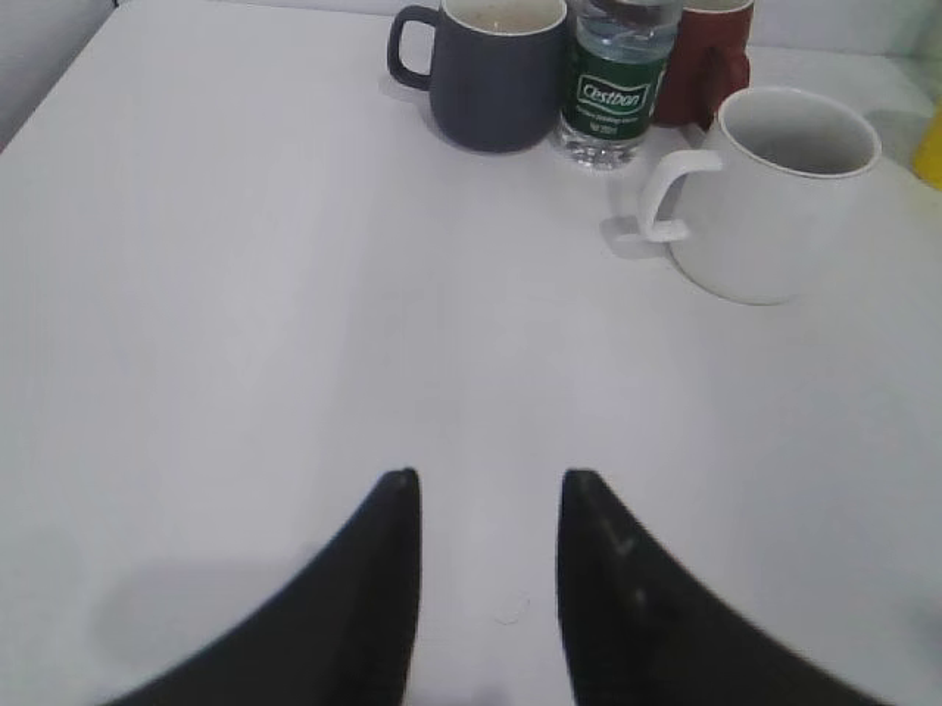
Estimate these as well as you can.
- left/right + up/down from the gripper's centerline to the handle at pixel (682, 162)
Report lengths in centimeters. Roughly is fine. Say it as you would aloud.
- Right: ten centimetres, up: two centimetres
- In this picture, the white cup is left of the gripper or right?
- Right
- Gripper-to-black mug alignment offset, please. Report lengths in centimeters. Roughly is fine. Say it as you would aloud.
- Right: one centimetre, up: six centimetres
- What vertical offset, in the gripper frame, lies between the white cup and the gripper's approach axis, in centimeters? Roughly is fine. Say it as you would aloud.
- Up: two centimetres
